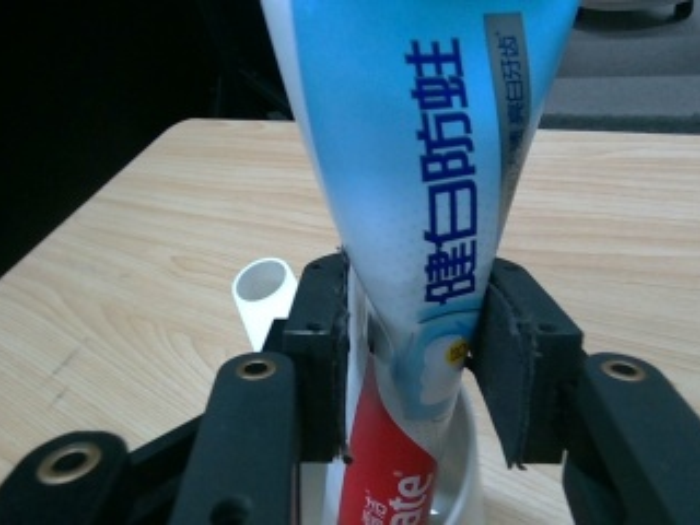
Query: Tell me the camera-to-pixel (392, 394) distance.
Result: Approx. 87 mm.
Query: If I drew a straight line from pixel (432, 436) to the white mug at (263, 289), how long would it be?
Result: Approx. 99 mm.
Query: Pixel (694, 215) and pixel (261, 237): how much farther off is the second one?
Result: Approx. 94 mm.
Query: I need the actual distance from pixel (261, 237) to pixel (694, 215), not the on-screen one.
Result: Approx. 274 mm.
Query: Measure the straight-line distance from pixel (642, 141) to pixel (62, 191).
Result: Approx. 1388 mm.
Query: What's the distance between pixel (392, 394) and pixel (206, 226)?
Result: Approx. 322 mm.
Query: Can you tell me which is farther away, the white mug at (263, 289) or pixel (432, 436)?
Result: The white mug at (263, 289).
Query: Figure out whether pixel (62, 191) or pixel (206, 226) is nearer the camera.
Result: Pixel (206, 226).
